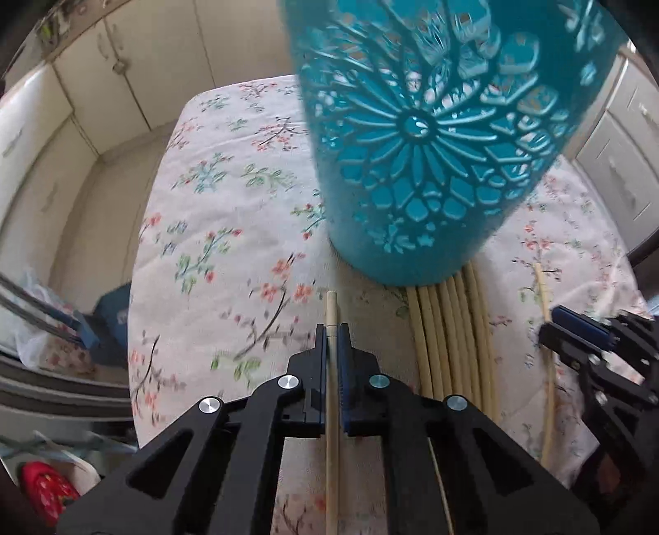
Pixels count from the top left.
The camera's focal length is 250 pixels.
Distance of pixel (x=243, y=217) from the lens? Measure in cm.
About 15.8 centimeters.
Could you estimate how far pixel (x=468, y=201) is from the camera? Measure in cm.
About 6.7 centimeters.
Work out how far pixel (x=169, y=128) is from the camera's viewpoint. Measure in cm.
About 86.0 centimeters.
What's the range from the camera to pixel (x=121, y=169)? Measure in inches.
About 32.4 inches.
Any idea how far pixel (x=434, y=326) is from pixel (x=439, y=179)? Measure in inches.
About 3.6 inches.
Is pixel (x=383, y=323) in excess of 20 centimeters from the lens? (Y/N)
N.
